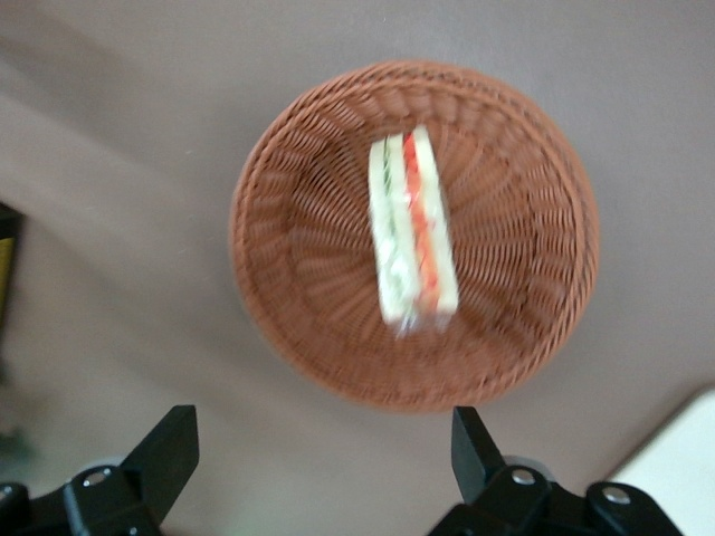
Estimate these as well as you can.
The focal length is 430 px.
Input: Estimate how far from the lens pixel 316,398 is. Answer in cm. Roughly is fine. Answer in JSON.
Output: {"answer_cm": 48}
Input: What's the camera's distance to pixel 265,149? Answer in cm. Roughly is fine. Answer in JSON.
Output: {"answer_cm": 33}
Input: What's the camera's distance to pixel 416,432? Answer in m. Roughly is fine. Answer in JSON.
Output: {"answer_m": 0.47}
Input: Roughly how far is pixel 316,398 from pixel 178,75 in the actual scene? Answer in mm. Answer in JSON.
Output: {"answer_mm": 345}
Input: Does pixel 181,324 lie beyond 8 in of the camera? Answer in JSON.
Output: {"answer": true}
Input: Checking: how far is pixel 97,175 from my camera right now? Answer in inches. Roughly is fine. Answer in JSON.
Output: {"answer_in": 17}
